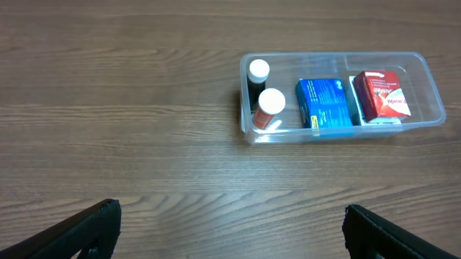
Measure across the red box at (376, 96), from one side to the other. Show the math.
Physical size ≈ 7.7 cm
Edge pixels: (360, 102), (400, 88)
Size in the image = sqrt((400 - 360)^2 + (102 - 88)^2) = 42 px
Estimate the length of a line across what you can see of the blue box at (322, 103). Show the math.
Physical size ≈ 8.1 cm
Edge pixels: (301, 108), (345, 98)
Size in the image = sqrt((345 - 301)^2 + (108 - 98)^2) = 45 px
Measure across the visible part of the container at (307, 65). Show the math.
Physical size ≈ 14.4 cm
Edge pixels: (341, 53), (343, 138)
Size in the image = sqrt((343 - 341)^2 + (138 - 53)^2) = 85 px
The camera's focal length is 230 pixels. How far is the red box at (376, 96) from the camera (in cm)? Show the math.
Depth = focal length * physical size / size in the image = 230 * 7.7 / 42 = 42.2 cm
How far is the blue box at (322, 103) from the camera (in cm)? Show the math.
Depth = focal length * physical size / size in the image = 230 * 8.1 / 45 = 41.4 cm
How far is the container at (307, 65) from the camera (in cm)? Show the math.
Depth = focal length * physical size / size in the image = 230 * 14.4 / 85 = 39.0 cm
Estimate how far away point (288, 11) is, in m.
0.526
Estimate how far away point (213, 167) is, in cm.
40.0
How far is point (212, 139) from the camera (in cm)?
41.5
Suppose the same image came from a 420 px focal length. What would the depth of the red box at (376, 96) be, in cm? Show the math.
Depth = focal length * physical size / size in the image = 420 * 7.7 / 42 = 77.0 cm
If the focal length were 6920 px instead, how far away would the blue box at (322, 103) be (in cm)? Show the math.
Depth = focal length * physical size / size in the image = 6920 * 8.1 / 45 = 1245.6 cm
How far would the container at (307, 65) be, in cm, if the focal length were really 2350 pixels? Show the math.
Depth = focal length * physical size / size in the image = 2350 * 14.4 / 85 = 398.1 cm
